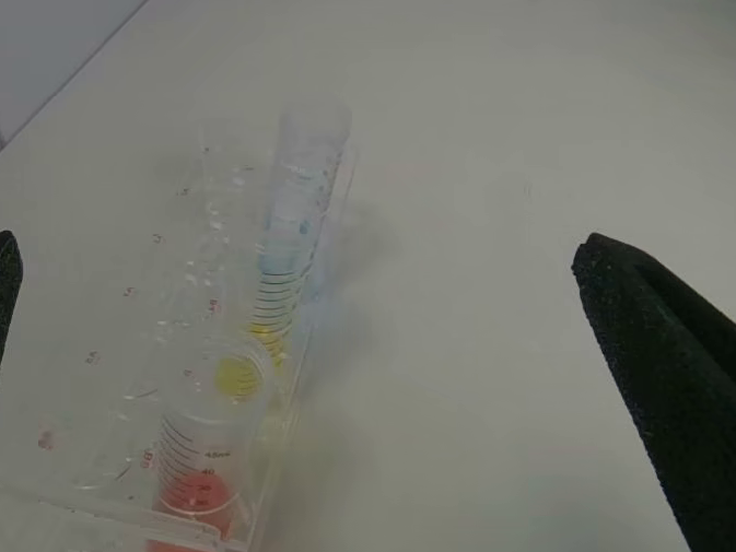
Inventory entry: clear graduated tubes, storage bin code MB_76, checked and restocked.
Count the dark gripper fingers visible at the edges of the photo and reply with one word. Two
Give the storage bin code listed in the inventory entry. The storage bin code is MB_76.
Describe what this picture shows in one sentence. Clear plastic tubes with graduated markings and blue, yellow and red colouring sit in a transparent holder on a pale surface, with dark gripper fingers at the edges.
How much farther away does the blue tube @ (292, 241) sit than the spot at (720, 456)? By about 22.5 centimetres.
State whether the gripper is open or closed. The gripper is open.
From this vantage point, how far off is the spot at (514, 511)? I'd estimate 30.5 centimetres.
